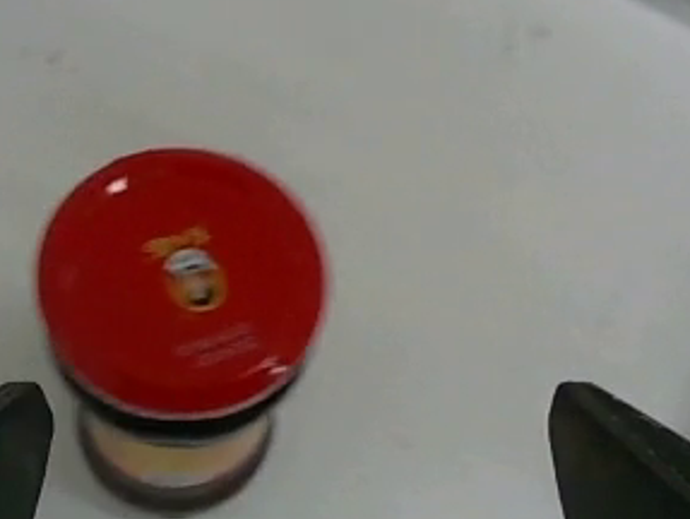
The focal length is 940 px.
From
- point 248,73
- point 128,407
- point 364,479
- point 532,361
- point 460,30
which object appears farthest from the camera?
point 460,30

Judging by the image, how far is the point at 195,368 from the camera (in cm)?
19.9

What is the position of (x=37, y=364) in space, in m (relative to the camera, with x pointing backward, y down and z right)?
(-0.330, 0.037, -0.110)

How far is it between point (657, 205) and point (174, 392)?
27.8 cm

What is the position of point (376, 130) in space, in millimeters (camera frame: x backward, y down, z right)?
(-400, -54, 13)

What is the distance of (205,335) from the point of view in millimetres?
202

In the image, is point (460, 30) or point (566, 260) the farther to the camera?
point (460, 30)

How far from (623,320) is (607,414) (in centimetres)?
26.9

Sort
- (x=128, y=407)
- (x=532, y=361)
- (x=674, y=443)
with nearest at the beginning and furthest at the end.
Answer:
(x=674, y=443) → (x=128, y=407) → (x=532, y=361)

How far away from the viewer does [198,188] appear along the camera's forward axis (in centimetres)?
21.5

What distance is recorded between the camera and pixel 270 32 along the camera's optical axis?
41.2 cm

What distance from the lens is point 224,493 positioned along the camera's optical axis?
0.322m

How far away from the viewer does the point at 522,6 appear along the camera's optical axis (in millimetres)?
445

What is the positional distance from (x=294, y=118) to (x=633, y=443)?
0.299 metres

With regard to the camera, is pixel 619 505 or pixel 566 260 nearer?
pixel 619 505

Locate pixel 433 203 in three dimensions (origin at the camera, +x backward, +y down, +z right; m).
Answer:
(-0.389, -0.023, 0.037)

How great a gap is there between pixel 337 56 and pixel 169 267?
0.228 metres

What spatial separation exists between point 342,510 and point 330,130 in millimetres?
158

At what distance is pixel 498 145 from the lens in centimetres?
40.8

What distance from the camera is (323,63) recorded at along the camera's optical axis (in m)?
0.410

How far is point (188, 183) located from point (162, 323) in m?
0.034

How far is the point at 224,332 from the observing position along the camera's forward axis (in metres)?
0.203

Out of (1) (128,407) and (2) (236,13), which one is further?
(2) (236,13)
